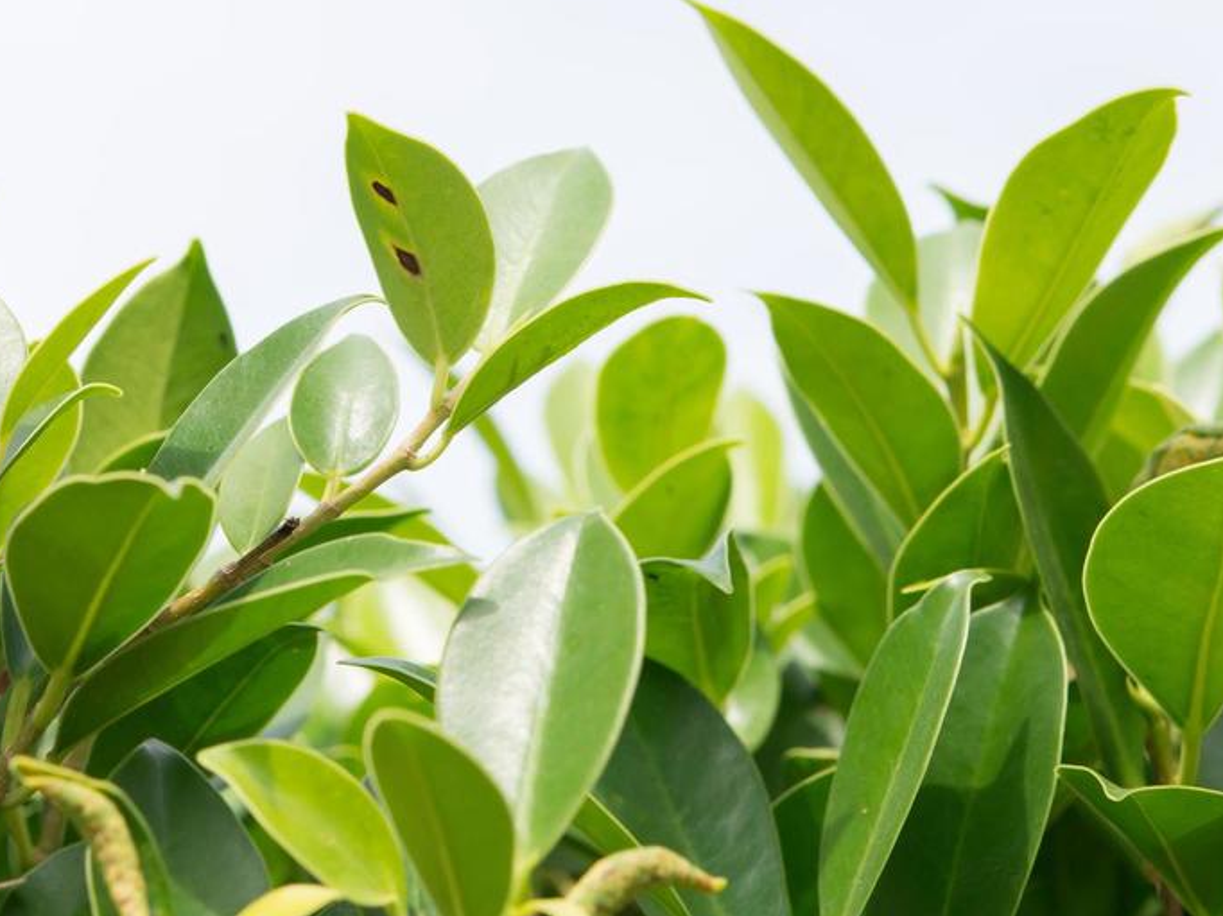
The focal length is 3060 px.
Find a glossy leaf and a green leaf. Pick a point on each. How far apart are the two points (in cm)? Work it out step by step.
Glossy leaf: pixel (890, 751), depth ≈ 45.0 cm
Green leaf: pixel (1064, 547), depth ≈ 49.2 cm
Offset across the image ≈ 4.3 cm
Depth offset = 49.2 - 45.0 = 4.2 cm
Distance = sqrt(offset across the image^2 + depth offset^2) = sqrt(4.3^2 + 4.2^2) = 6.0 cm
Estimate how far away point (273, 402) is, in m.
0.463
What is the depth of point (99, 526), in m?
0.418
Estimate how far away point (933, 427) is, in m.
0.544
